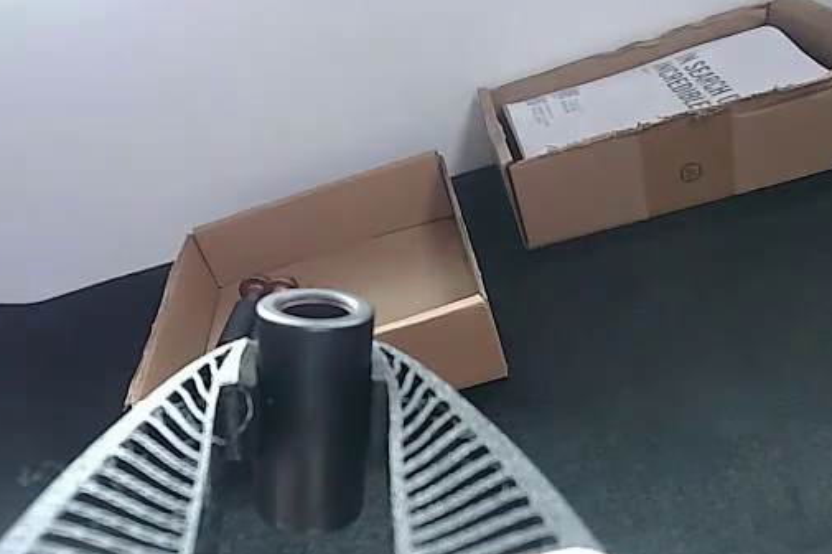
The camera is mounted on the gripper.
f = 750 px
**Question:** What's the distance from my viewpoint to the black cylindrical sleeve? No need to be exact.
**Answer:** 12 centimeters

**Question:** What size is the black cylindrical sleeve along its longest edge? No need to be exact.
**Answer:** 4 centimeters

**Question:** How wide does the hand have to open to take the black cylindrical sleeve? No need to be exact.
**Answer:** 2 centimeters

